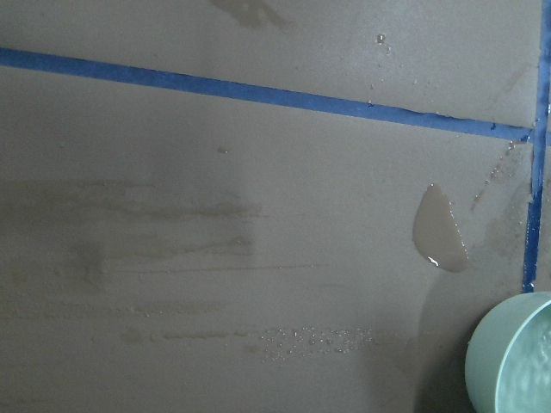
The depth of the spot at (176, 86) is 232 mm.
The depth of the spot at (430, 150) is 262 mm.
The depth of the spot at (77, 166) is 222 mm.
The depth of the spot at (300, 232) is 246 mm.
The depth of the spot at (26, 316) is 217 mm.
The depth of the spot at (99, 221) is 225 mm.
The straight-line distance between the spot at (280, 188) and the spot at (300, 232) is 30 mm.
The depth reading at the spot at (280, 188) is 244 mm.
